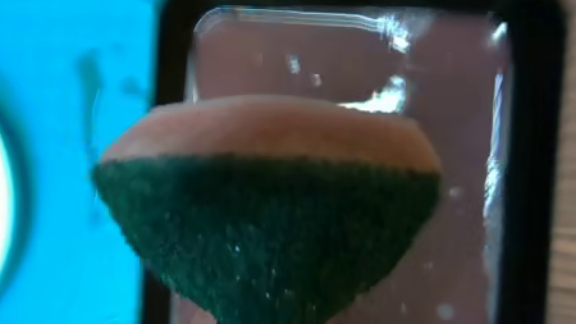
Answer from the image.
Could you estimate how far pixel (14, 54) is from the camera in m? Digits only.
0.246
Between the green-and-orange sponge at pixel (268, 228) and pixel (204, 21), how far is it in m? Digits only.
0.199
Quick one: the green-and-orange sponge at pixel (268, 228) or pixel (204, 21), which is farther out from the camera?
pixel (204, 21)
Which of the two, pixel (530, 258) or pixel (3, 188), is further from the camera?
pixel (3, 188)
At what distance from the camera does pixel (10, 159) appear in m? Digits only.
0.240
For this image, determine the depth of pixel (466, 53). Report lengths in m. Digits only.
0.225
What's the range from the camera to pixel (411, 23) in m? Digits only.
0.228
